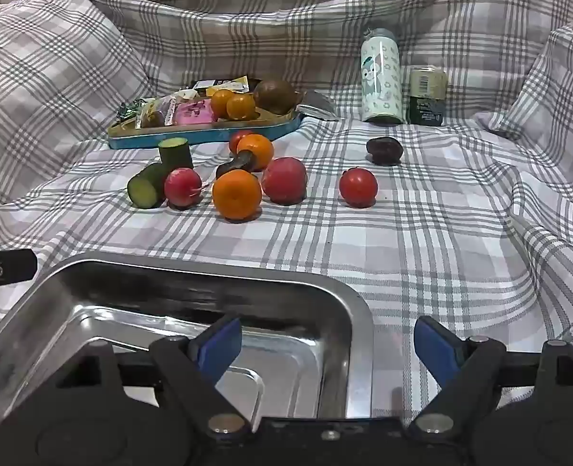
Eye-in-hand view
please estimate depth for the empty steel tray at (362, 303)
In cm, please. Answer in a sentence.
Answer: The distance from the camera to the empty steel tray at (362, 303) is 20.3 cm.
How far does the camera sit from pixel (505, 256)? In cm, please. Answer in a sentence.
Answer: Relative to the camera, pixel (505, 256) sits at a depth of 24.2 cm.
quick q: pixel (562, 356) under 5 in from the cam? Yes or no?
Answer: yes
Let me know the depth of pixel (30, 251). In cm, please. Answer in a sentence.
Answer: Pixel (30, 251) is at a depth of 18.1 cm.
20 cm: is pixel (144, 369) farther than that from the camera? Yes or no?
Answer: no
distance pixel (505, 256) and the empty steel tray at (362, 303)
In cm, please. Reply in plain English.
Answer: Straight-line distance, pixel (505, 256) to the empty steel tray at (362, 303): 13.5 cm.
